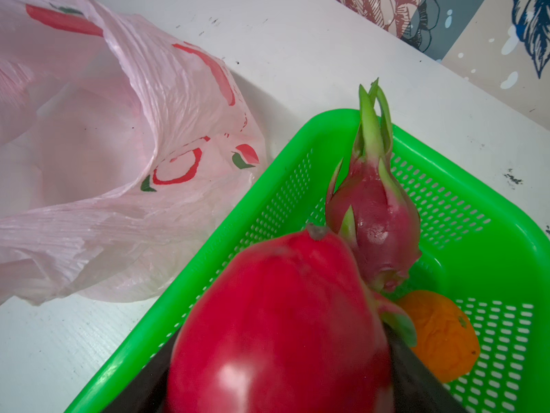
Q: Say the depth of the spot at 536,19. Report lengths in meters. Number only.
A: 0.33
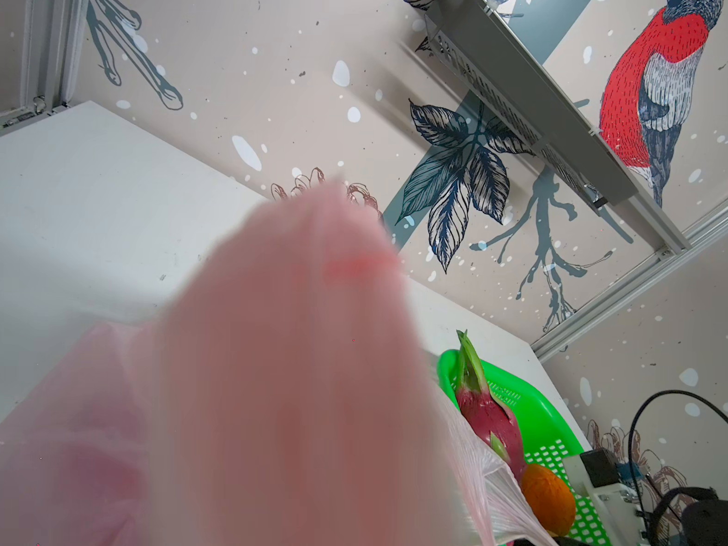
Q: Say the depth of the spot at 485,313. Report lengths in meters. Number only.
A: 0.87
